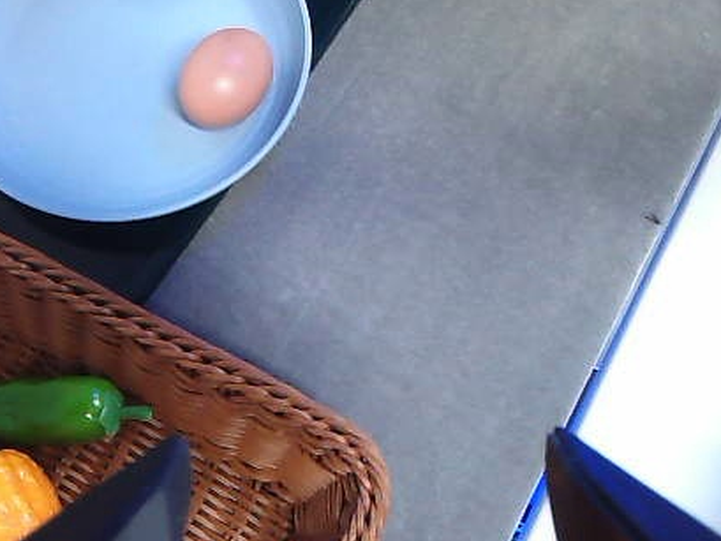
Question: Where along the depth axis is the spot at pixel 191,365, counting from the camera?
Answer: Approx. 35.0 cm.

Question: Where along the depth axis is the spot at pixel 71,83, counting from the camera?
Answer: Approx. 45.9 cm.

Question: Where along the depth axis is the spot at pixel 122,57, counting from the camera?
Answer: Approx. 46.6 cm.

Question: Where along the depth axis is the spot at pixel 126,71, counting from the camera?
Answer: Approx. 46.3 cm.

